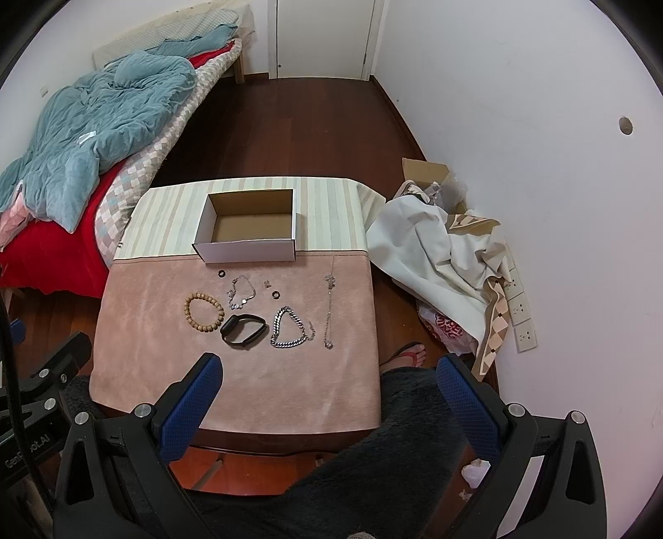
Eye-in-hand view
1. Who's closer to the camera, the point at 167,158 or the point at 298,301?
the point at 298,301
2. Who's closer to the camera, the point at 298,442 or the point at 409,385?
the point at 298,442
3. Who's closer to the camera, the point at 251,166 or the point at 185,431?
the point at 185,431
